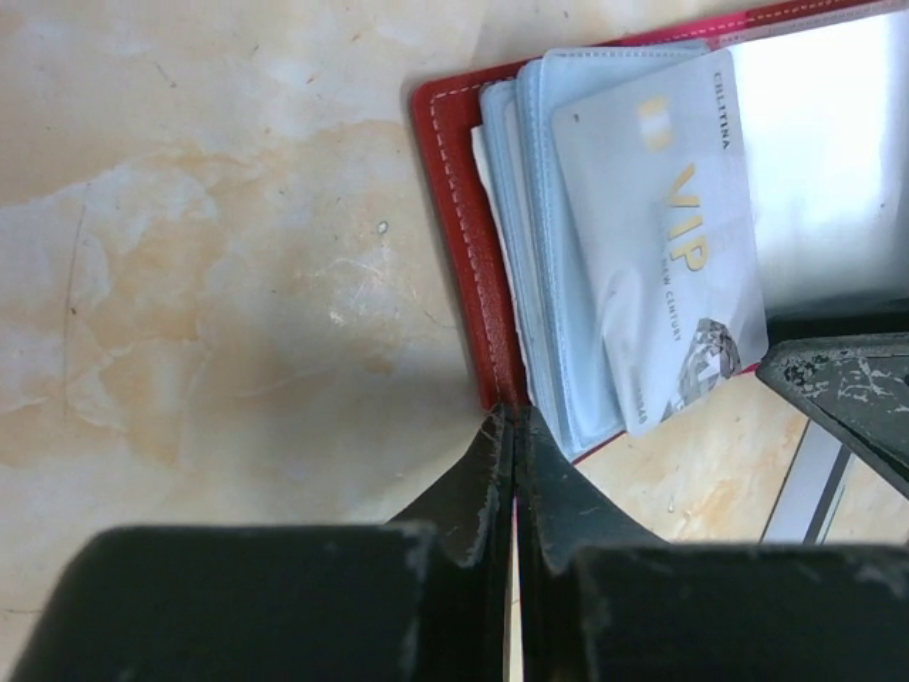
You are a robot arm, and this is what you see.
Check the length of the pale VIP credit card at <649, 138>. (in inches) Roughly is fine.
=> 3
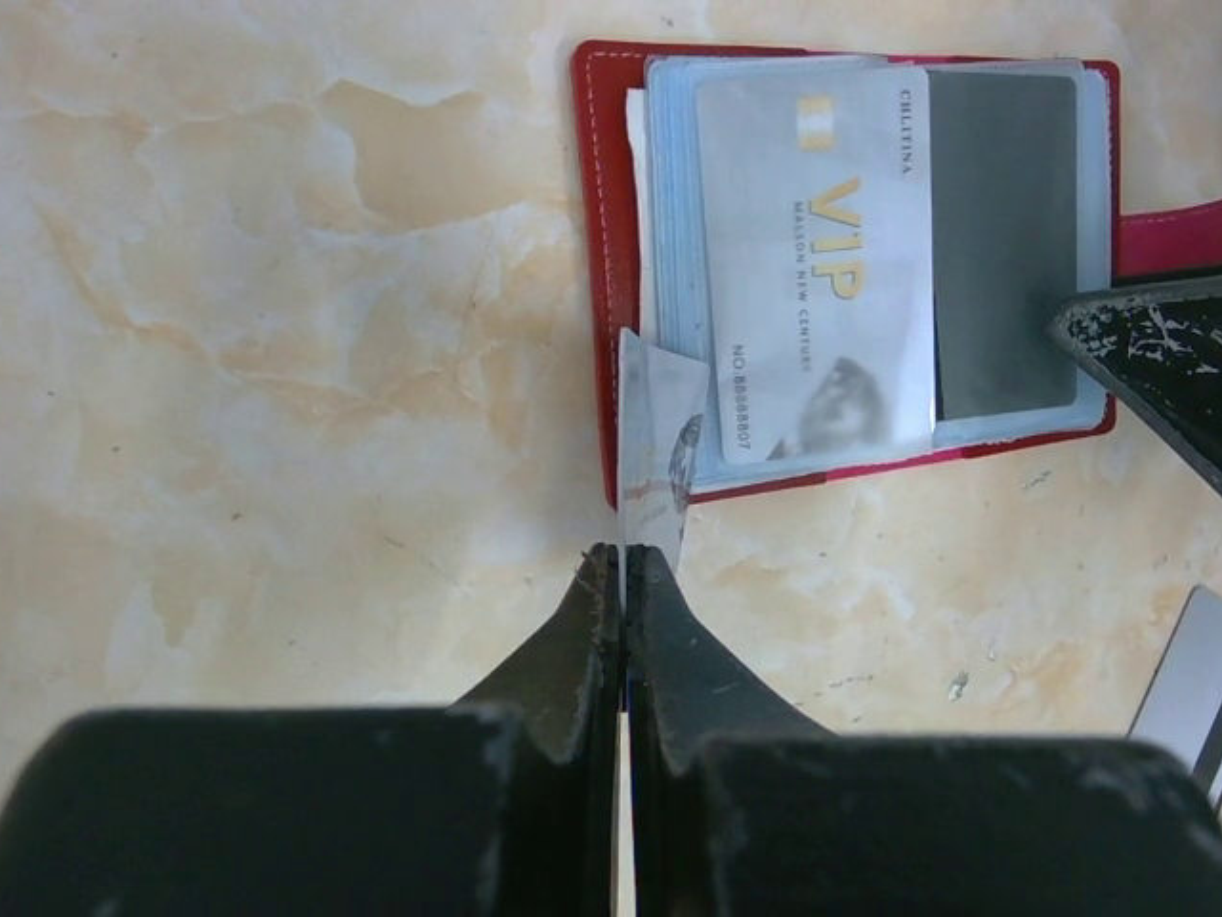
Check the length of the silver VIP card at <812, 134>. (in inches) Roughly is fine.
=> 3
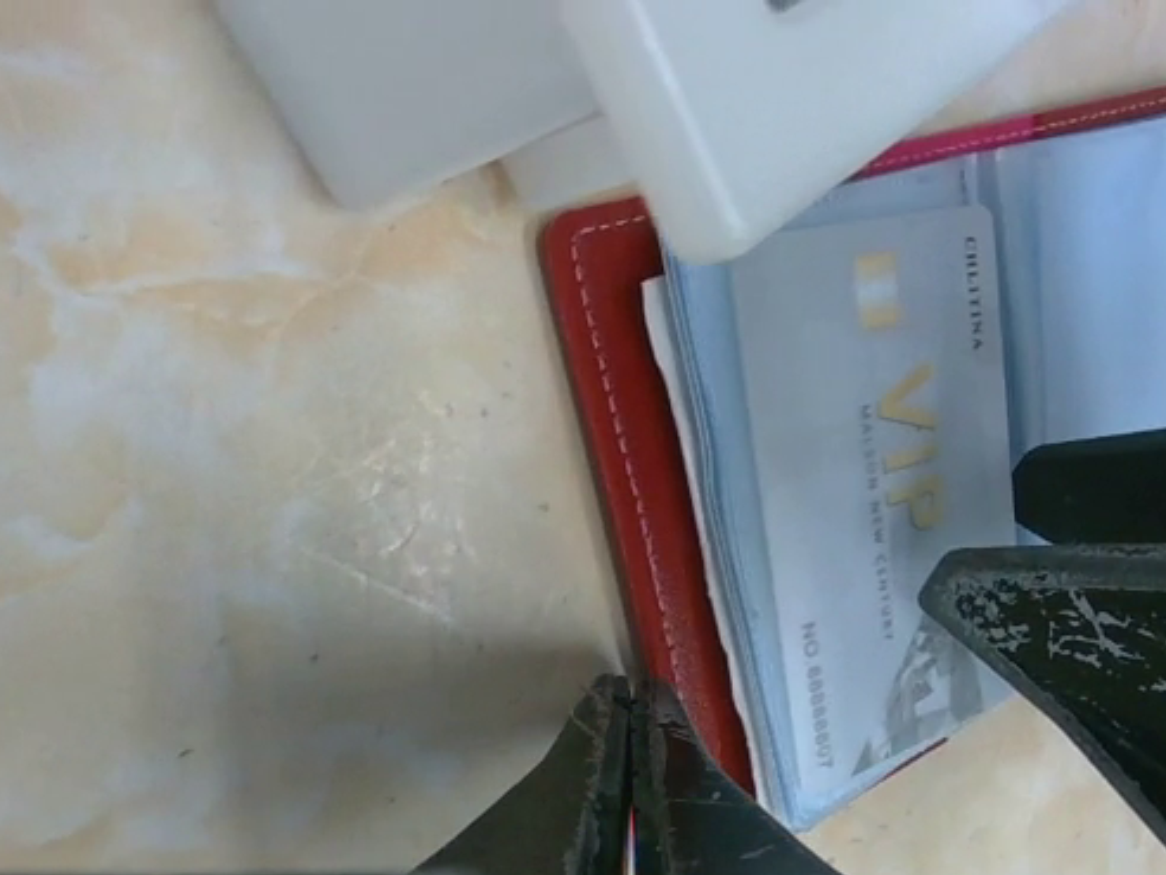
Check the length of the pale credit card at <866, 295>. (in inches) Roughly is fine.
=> 3
